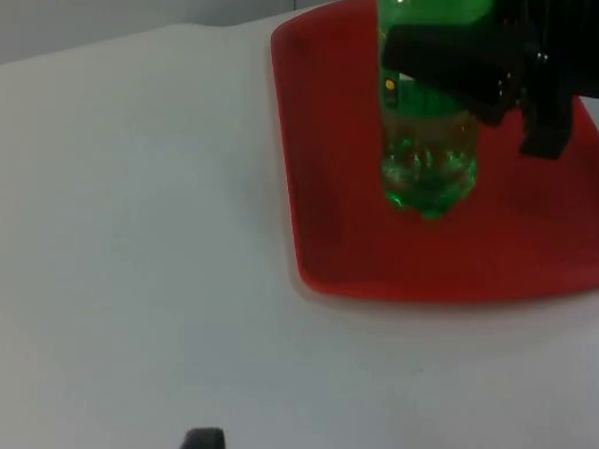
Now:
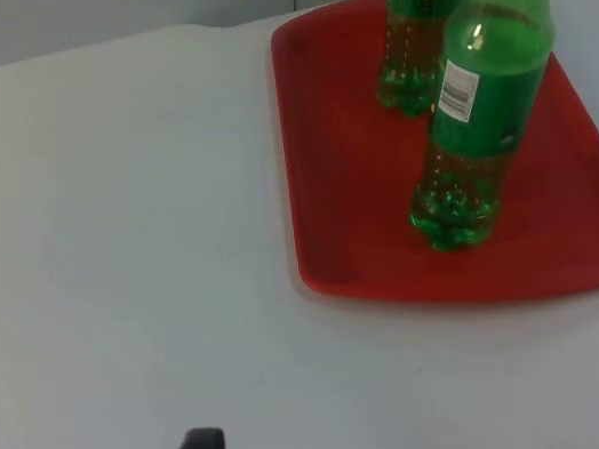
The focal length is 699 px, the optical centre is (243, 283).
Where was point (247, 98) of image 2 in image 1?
[247, 98]
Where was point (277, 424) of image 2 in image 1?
[278, 425]
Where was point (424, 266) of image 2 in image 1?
[425, 266]
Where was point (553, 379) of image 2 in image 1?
[555, 379]
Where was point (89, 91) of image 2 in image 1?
[88, 91]
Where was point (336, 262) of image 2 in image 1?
[337, 262]
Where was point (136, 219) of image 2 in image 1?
[136, 219]
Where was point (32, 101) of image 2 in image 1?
[31, 100]
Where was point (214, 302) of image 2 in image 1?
[214, 302]
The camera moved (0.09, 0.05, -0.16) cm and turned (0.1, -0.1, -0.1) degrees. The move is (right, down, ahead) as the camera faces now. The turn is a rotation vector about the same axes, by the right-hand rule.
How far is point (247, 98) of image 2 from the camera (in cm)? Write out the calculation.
Match in image 1: (247, 98)
Lens distortion: small
Without the rotation = (247, 98) rotated by (-0.1, 0.1, 0.1) degrees = (249, 99)
Shift in x = 249 - 247 = 2 px, too small to triangulate
Depth by eye: about 65.3 cm
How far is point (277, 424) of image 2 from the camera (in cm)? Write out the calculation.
Match in image 1: (278, 425)
Lens distortion: small
Without the rotation = (278, 425) rotated by (-0.1, 0.1, 0.1) degrees = (279, 426)
Shift in x = 279 - 277 = 2 px, too small to triangulate
Depth by eye: about 43.5 cm
